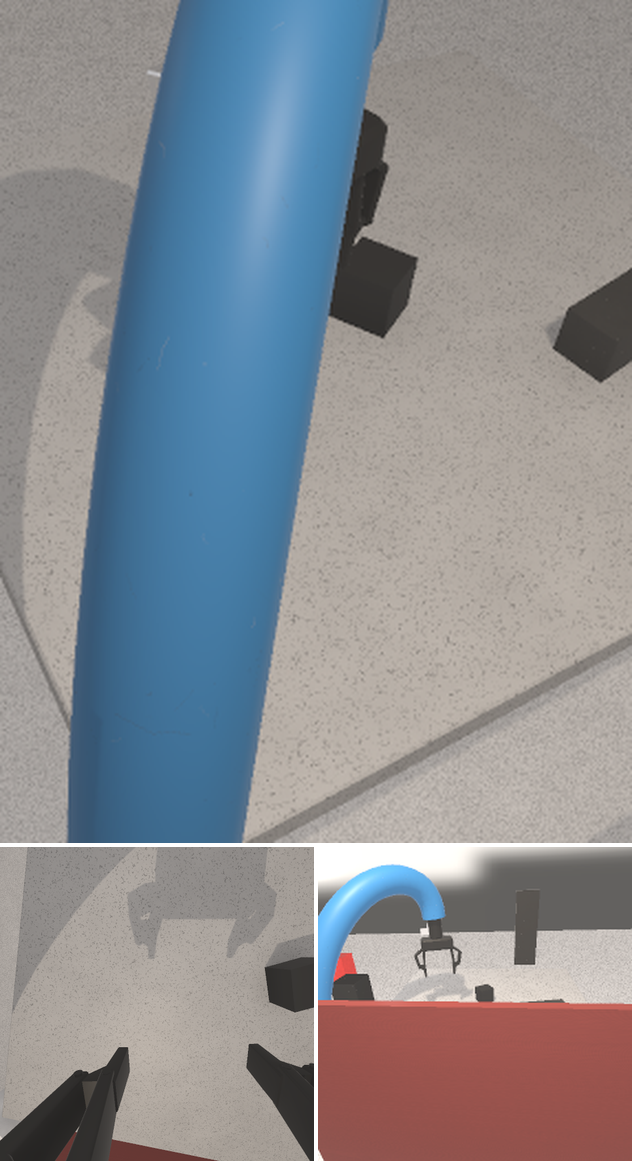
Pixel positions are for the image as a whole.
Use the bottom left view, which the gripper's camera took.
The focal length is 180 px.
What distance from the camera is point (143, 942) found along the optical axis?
24.2 centimetres

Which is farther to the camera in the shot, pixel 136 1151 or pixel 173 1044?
pixel 136 1151

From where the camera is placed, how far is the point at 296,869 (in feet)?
0.70

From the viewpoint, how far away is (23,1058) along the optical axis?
292 millimetres

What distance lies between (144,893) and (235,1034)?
23.9 cm

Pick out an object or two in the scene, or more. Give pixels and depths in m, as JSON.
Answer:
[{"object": "block", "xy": [303, 982], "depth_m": 0.196}]

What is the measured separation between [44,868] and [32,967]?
124mm

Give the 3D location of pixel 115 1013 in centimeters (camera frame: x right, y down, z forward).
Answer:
(-6.1, 1.4, 26.9)

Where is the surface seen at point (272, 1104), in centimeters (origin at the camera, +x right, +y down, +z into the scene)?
(20.6, 17.9, 30.3)

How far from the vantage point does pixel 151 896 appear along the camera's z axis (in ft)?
0.75

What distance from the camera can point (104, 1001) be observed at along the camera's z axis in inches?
10.42

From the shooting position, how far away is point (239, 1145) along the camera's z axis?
328mm

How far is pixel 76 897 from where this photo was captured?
0.23 m

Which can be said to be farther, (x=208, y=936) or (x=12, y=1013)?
(x=12, y=1013)

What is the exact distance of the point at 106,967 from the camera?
9.93 inches

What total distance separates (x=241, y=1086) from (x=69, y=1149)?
17.04 inches

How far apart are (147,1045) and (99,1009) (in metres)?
0.09
